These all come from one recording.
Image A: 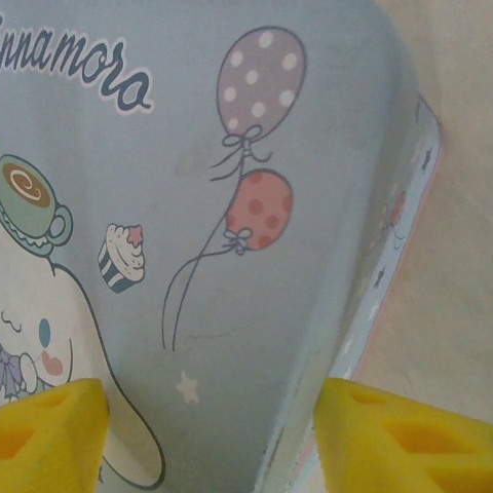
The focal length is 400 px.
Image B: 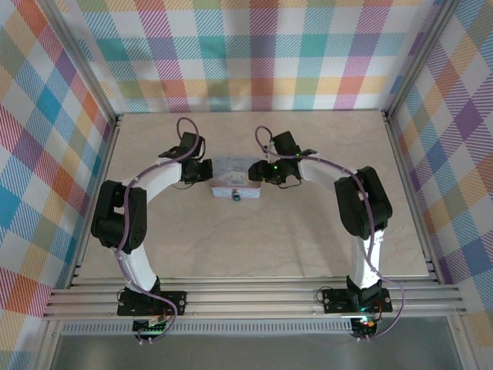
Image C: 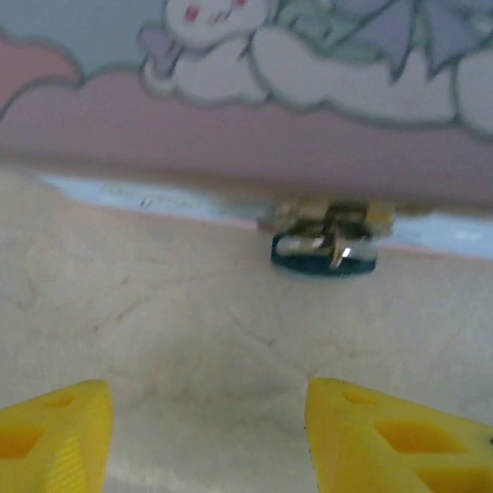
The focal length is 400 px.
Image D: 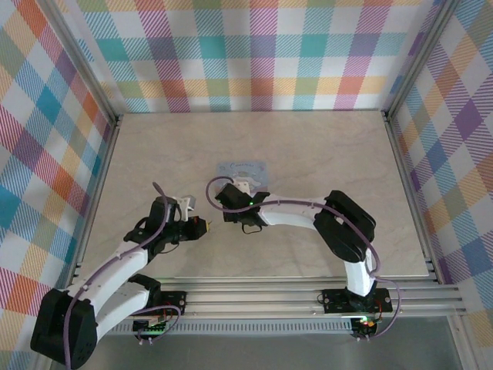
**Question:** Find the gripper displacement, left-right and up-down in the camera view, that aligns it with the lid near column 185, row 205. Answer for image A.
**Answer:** Slide 0.5 cm to the left and 4.5 cm up.

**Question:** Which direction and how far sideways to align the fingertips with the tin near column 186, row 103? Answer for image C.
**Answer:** That's 0.3 cm to the left.

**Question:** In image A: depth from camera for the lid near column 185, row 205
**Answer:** That's 8.0 cm.

